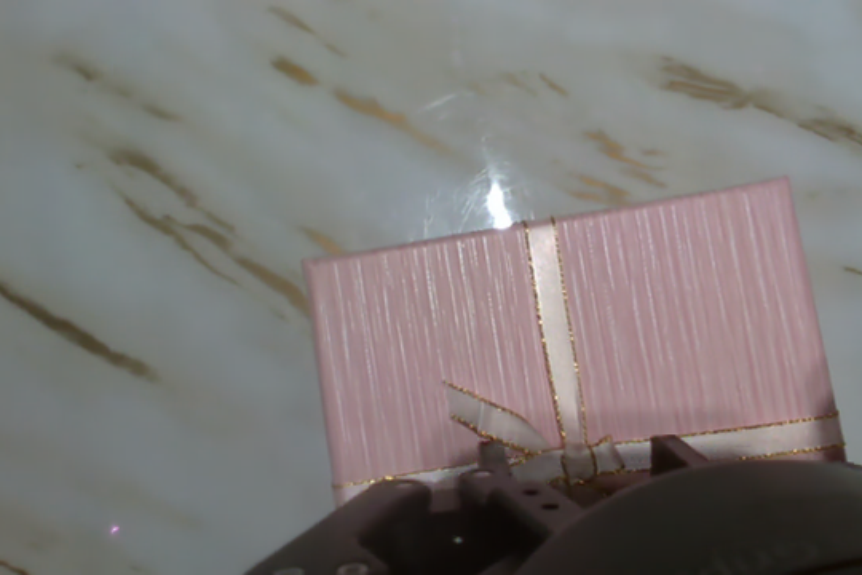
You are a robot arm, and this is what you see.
[request] Tell me how long the box is, end to end. [centimeters] Roughly is fine.
[reply] Roughly 15 cm.
[request] Tell me how wide the box is. [centimeters] Roughly is fine.
[reply] roughly 8 cm
